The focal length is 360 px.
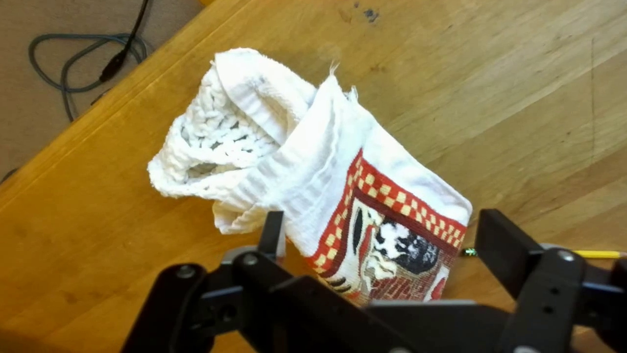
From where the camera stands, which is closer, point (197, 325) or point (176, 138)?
point (197, 325)

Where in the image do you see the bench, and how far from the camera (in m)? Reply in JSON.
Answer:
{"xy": [518, 98], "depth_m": 0.277}

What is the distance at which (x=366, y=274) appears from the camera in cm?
27.0

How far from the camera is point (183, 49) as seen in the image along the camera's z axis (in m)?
0.250

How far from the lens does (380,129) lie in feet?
0.841

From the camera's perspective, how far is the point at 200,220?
12.53 inches

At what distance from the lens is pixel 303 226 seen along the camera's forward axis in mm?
231

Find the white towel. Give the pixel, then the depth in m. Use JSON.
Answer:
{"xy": [313, 178], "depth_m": 0.222}

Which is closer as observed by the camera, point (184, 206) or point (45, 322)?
point (184, 206)

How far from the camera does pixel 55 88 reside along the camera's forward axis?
99.6 cm

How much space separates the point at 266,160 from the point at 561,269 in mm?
155

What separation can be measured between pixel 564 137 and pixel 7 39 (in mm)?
1228

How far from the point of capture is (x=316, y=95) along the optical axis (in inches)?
8.52

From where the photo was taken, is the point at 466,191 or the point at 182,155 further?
the point at 466,191

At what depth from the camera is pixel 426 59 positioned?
0.258 m

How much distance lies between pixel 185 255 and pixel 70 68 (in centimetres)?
91.2

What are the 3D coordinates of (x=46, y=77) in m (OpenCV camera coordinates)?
(-0.733, -0.276, 0.982)

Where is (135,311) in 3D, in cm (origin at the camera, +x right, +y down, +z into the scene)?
(-18.5, 13.7, 37.1)

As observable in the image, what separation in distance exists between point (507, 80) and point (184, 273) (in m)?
0.265
